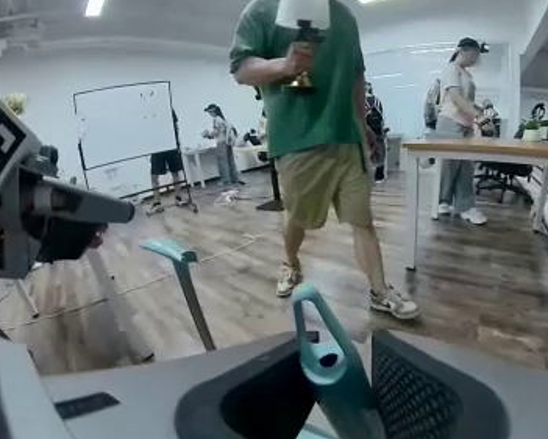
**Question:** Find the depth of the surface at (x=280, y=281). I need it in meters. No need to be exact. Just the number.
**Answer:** 1.4

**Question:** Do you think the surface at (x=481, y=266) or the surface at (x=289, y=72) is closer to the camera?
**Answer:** surface at (x=289, y=72)

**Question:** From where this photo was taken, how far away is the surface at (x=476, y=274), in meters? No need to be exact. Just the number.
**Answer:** 1.0

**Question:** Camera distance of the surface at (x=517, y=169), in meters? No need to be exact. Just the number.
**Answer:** 1.7

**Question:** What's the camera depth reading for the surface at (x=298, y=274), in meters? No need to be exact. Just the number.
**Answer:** 1.4

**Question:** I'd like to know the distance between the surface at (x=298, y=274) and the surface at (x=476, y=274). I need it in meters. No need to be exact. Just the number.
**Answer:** 1.1

